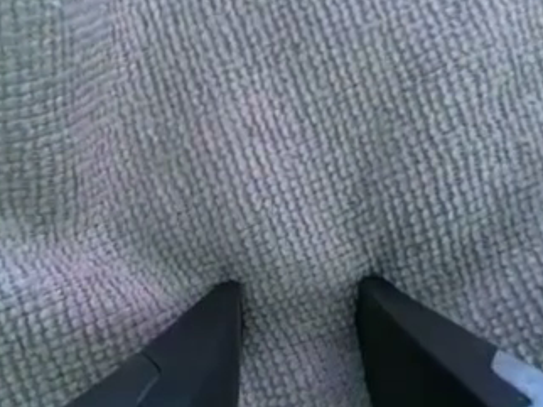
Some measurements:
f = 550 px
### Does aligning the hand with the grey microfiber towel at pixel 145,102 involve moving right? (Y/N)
N

